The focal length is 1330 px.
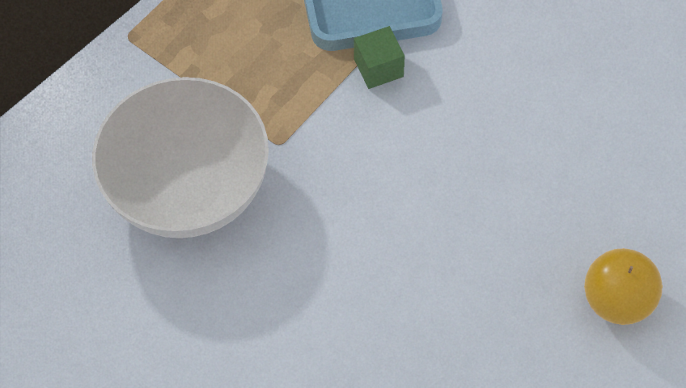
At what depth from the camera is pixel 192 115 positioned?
1.27 metres

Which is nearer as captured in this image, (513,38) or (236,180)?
(236,180)

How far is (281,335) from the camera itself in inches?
47.07

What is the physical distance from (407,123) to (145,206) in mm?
266

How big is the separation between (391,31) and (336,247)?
225 millimetres

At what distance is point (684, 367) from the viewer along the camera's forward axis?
46.33 inches

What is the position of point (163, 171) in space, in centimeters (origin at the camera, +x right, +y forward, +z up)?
(-17.2, 127.0, 2.1)

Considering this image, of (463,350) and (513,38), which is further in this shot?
(513,38)

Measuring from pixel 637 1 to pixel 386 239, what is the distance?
0.38m

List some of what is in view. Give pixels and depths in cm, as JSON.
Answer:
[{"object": "cube", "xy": [378, 57], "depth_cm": 128.5}]

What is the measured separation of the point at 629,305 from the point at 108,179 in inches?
19.08

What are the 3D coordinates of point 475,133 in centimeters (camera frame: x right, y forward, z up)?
(12.9, 129.0, 5.9)

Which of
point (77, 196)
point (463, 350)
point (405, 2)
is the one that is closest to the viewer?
point (463, 350)

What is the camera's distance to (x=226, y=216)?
1.18 metres

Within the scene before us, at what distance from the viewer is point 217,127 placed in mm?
1272

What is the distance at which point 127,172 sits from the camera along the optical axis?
125.4 cm

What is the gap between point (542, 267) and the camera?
1224 mm

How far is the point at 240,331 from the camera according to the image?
1.20 meters
